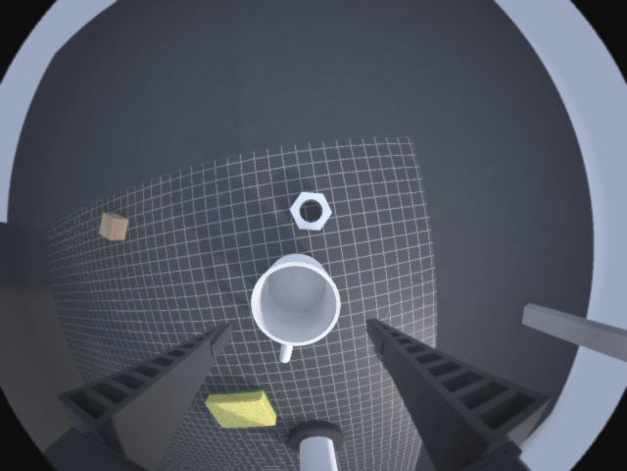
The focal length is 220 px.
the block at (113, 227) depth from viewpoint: 20.1 cm
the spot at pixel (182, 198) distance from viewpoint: 23.7 cm
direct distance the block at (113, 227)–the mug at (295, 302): 26.6 cm
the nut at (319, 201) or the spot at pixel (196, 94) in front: the nut at (319, 201)
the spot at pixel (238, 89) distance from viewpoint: 96.4 cm
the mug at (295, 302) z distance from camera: 24.1 cm
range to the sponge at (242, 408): 21.3 cm
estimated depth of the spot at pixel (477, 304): 104.5 cm
